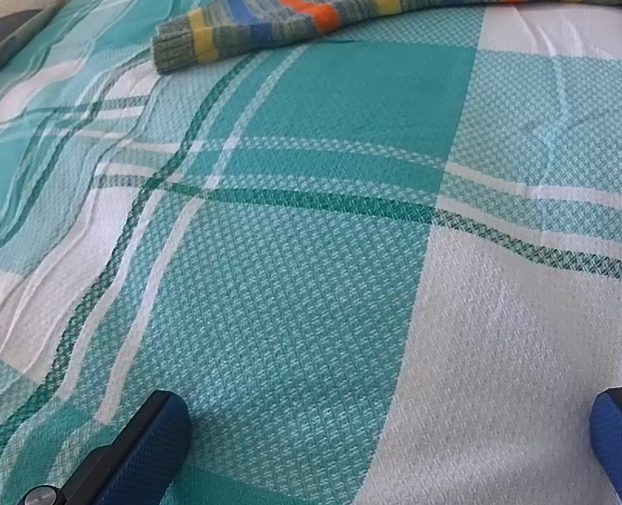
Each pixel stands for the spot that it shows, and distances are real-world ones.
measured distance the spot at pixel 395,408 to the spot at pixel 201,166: 4.2 inches
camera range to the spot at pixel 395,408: 3.6 inches
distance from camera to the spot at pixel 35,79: 12.0 inches
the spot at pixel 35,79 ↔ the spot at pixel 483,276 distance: 13.8 inches
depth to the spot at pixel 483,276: 4.1 inches
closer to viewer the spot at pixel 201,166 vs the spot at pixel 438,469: The spot at pixel 438,469
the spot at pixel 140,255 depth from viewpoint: 5.6 inches
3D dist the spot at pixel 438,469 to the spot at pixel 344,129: 4.3 inches
